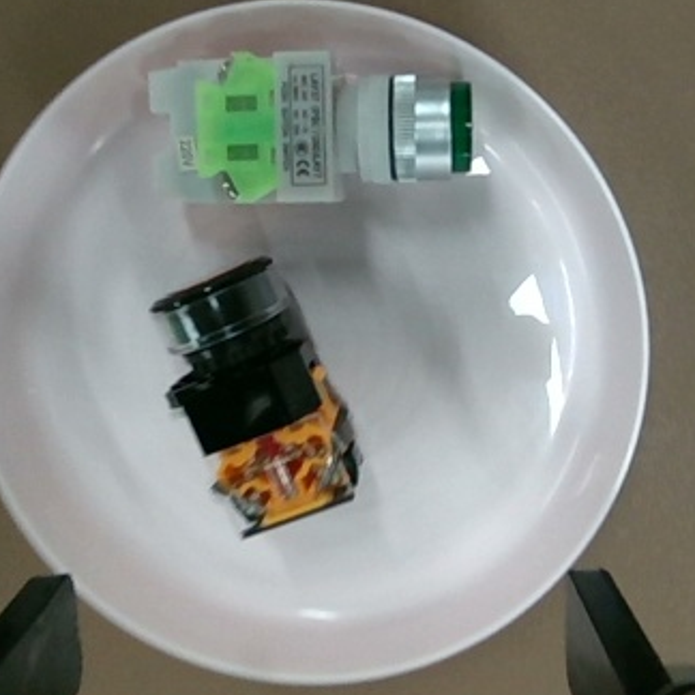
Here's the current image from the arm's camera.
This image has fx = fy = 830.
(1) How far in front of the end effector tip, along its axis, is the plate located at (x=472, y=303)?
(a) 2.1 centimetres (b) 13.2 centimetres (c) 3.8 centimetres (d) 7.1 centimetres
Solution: d
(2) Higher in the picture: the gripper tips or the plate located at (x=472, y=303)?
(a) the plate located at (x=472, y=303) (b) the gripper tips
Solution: a
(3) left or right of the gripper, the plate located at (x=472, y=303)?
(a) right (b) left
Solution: a
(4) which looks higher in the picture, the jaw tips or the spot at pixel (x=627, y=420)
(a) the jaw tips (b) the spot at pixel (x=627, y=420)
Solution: b
